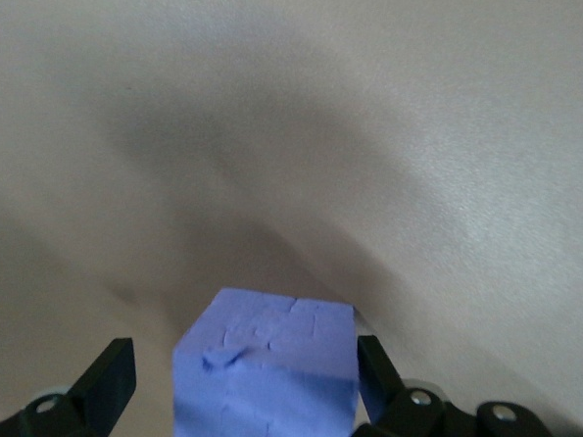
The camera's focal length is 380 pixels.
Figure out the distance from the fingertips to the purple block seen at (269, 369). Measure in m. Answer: Around 0.054 metres.
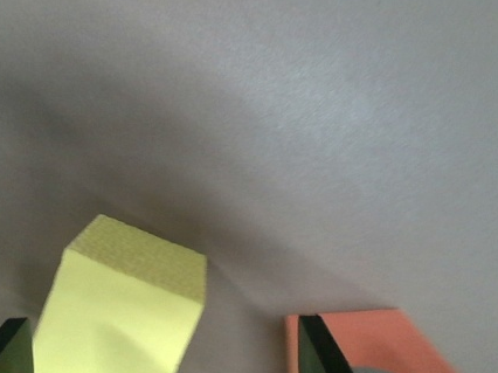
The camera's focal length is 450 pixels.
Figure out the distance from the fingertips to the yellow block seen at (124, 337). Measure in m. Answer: Around 0.017 metres.
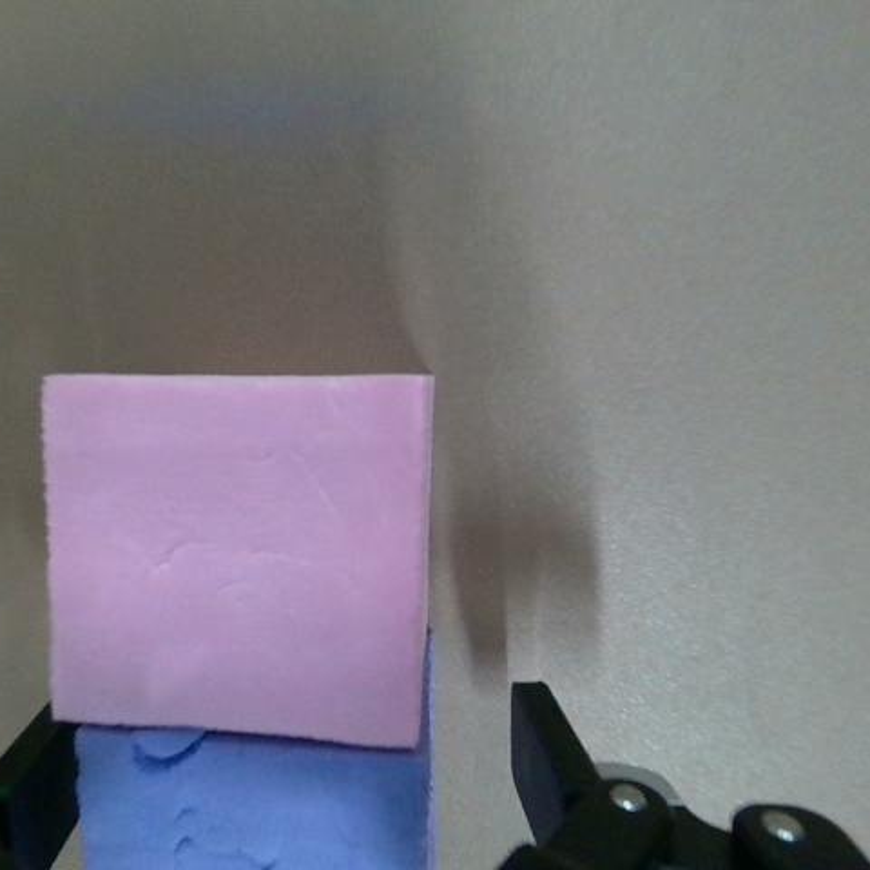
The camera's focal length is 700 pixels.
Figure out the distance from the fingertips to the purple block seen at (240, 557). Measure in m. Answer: Around 0.069 metres.
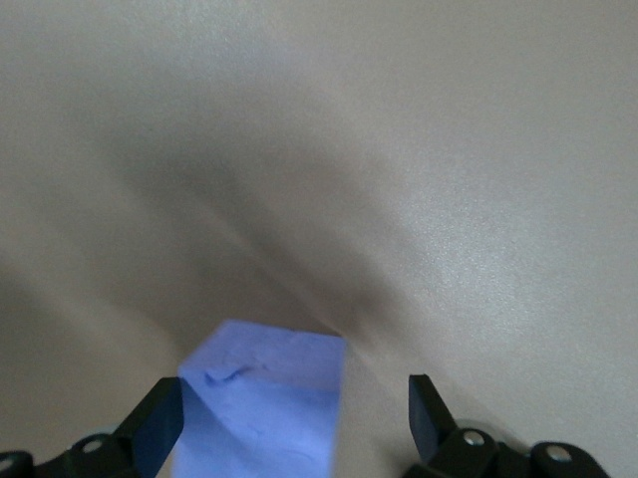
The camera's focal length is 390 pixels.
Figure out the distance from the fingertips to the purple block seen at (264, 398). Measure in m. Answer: Around 0.032 metres.
